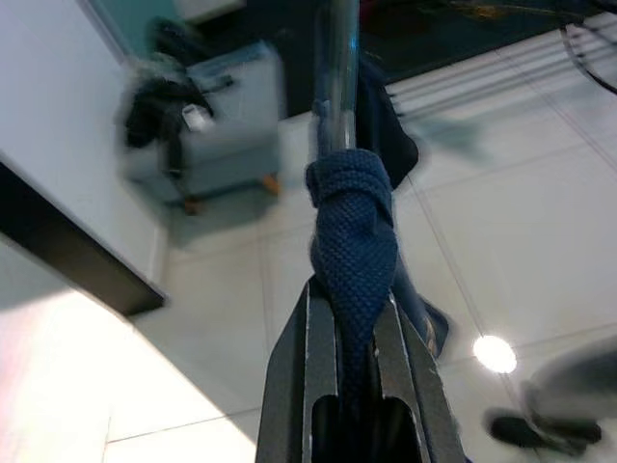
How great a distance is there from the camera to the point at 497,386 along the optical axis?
878mm

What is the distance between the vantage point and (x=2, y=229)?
34.70 inches

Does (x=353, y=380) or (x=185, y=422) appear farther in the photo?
(x=185, y=422)

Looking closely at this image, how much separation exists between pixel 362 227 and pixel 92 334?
1.32m

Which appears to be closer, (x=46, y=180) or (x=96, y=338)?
(x=46, y=180)

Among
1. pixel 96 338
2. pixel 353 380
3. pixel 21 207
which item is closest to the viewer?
pixel 353 380

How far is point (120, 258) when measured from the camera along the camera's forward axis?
104.0cm

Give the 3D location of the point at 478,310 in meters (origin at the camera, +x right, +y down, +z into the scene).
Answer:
(0.431, 0.207, 1.001)

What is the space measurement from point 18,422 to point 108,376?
0.817 ft

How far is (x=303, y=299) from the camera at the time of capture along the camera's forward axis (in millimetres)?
82

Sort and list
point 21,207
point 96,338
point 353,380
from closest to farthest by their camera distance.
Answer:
point 353,380 < point 21,207 < point 96,338

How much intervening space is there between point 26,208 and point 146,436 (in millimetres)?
622

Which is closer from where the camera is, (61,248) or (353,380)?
(353,380)

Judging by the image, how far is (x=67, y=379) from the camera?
109.6cm

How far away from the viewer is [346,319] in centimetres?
7.7

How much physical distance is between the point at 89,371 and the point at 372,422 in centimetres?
127.0

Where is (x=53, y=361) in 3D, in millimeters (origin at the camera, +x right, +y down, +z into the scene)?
(-758, 387, 1139)

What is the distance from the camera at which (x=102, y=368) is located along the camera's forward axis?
109.7cm

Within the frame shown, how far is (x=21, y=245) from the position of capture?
3.015ft

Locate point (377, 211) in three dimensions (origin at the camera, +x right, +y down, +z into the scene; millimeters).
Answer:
(16, -4, 92)

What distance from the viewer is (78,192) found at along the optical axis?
3.186 feet

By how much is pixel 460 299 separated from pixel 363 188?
103.2 centimetres

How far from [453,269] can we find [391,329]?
43.01 inches
